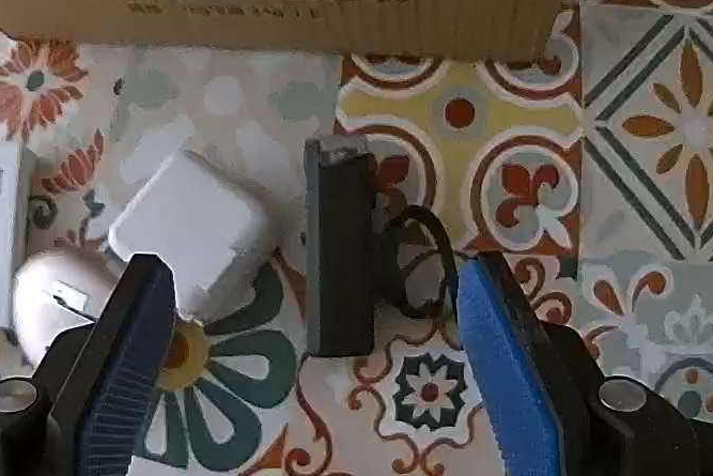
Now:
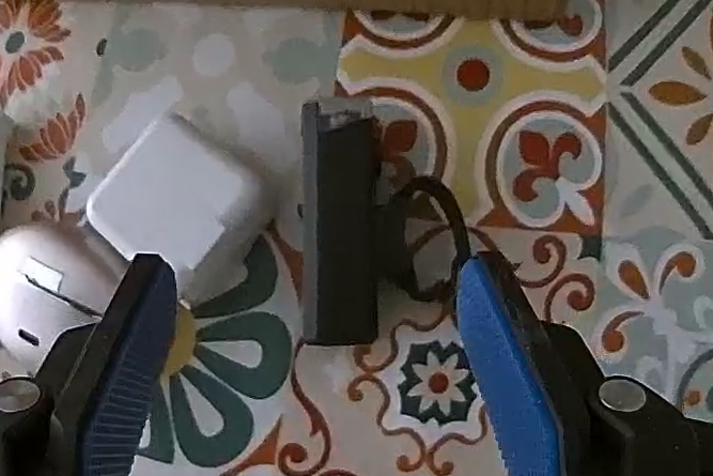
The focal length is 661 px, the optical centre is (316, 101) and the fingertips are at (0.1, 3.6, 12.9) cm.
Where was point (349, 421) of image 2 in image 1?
[348, 428]
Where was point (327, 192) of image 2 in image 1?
[328, 220]
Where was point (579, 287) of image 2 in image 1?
[558, 304]
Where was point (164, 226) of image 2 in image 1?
[177, 250]
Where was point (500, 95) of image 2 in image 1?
[484, 131]
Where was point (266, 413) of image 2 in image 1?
[273, 421]
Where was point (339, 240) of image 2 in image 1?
[339, 263]
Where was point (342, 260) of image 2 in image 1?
[342, 281]
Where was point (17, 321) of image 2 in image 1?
[43, 339]
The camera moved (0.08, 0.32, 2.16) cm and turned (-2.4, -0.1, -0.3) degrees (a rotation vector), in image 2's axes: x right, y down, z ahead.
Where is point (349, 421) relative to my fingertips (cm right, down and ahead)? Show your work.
Match in image 1: (348, 428)
Lens distortion: too large to triangulate
Depth ~ 18.2 cm
Right of the camera ~ 1.0 cm
Down from the camera ~ 9.6 cm
Offset = (right, down, depth) - fingertips = (1.0, 9.6, 18.2) - (0.1, 3.6, 12.9) = (0.9, 6.0, 5.3) cm
Between the fingers? no
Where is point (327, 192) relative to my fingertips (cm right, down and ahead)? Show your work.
Match in image 1: (328, 220)
Lens distortion: small
With the camera's turn undone = (328, 220) rotated by (2.4, 0.1, 0.3) degrees = (329, 192)
Parallax in x = 329 - 327 = 2 px, too small to triangulate
Depth ~ 18.1 cm
Right of the camera = (x - centre x) * depth / focal length = (327 - 316) * 18.1 / 661 = 0.3 cm
Down from the camera = (y - centre y) * depth / focal length = (192 - 101) * 18.1 / 661 = 2.5 cm
Offset = (right, down, depth) - fingertips = (0.3, 2.5, 18.1) - (0.1, 3.6, 12.9) = (0.2, -1.1, 5.2) cm
Between the fingers? no
